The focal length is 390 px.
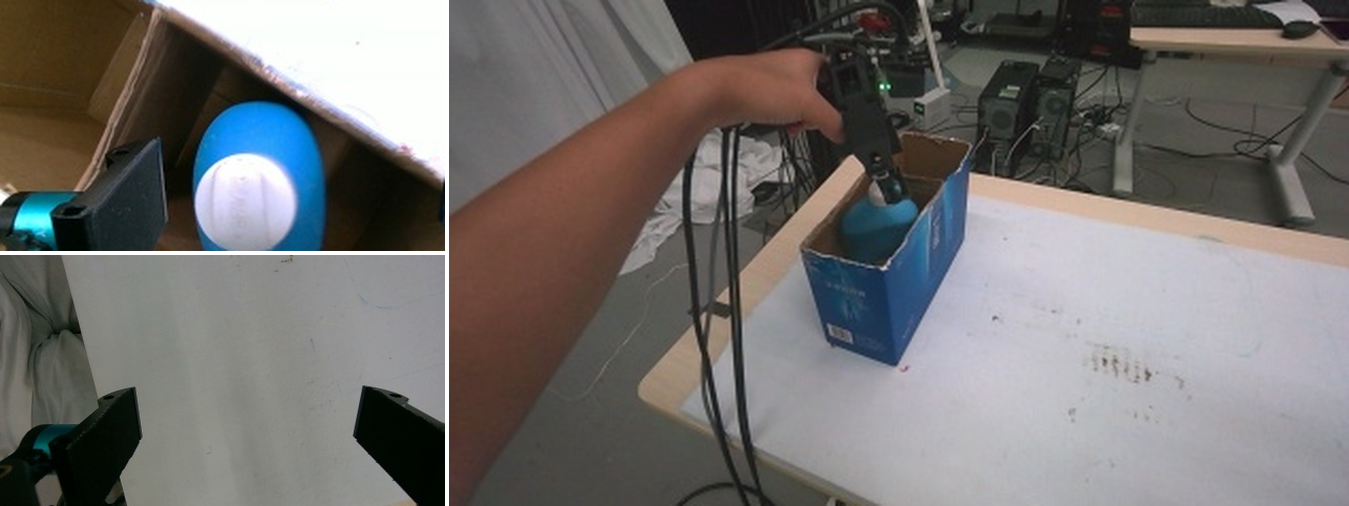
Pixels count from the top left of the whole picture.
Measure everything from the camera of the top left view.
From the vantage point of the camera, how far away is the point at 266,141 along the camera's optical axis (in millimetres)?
138

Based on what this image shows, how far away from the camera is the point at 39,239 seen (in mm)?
77

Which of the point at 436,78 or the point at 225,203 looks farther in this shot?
the point at 436,78

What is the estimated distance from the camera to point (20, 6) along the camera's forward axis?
9.05 inches

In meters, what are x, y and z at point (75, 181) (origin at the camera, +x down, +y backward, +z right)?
(0.030, -0.212, -0.076)

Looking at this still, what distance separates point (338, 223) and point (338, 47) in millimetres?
138

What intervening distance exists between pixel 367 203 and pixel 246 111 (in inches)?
7.27

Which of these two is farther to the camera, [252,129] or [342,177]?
[342,177]

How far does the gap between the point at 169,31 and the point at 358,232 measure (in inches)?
8.55

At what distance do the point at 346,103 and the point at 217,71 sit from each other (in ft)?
0.339

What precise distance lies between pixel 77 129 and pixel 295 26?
180 mm

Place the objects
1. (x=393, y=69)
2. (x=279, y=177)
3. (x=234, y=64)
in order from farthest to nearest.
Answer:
(x=234, y=64), (x=393, y=69), (x=279, y=177)

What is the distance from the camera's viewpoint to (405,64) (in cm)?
28.9

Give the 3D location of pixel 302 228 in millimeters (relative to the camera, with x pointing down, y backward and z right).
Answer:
(38, -139, 30)

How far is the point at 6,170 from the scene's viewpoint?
18.5 cm

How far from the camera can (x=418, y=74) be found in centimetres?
28.7

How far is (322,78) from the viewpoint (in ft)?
0.994

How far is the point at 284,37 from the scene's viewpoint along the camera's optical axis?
0.309 m

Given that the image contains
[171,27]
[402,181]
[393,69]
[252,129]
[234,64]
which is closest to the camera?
[252,129]

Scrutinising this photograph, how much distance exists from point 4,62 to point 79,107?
0.094 m

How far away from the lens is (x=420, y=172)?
0.141 meters

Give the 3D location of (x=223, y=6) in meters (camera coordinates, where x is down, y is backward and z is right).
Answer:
(-0.094, -0.320, 0.002)

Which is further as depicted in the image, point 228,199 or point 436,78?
point 436,78
